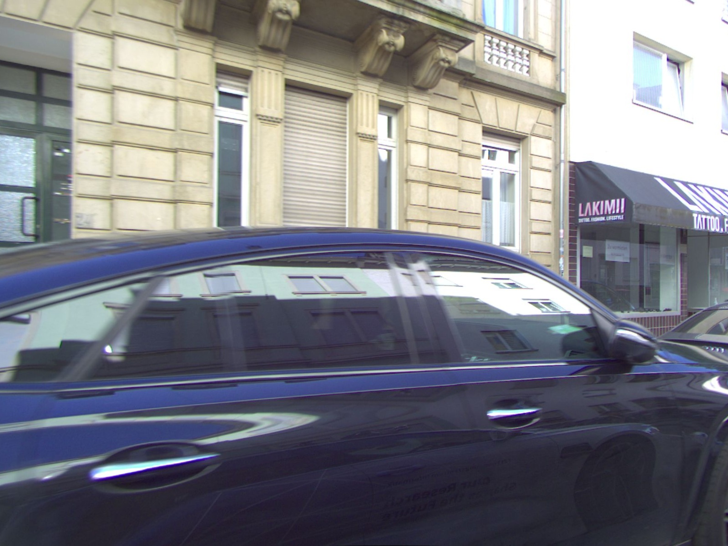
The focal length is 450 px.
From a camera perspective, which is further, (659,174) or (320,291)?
(659,174)

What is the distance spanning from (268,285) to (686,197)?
10296mm

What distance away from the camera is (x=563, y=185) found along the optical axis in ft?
27.9

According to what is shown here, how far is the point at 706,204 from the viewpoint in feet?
29.6

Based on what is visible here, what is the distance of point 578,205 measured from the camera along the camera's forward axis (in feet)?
27.7

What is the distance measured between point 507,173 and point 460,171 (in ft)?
5.80

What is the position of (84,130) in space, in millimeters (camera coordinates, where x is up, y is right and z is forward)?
(1476, -3002, 5026)

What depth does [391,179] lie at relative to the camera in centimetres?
692

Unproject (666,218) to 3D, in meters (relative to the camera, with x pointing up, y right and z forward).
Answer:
(0.97, 5.62, 8.03)

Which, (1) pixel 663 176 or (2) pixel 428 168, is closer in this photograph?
(2) pixel 428 168

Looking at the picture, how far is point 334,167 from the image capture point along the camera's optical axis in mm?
6443

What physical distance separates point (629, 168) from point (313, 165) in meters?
6.70

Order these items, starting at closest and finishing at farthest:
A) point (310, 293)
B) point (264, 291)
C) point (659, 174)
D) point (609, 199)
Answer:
point (264, 291)
point (310, 293)
point (609, 199)
point (659, 174)

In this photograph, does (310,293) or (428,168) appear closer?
(310,293)

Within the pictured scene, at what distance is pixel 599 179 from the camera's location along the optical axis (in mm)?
8033

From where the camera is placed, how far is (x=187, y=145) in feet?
17.6

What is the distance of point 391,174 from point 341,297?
18.8ft

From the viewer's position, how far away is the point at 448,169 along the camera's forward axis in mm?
7085

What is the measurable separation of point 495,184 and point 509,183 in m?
0.65

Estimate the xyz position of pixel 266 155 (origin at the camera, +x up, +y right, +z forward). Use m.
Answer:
(1.43, -1.22, 5.78)

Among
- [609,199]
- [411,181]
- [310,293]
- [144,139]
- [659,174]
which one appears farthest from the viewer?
[659,174]

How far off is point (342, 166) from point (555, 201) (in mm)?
4415

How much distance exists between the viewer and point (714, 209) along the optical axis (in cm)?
889
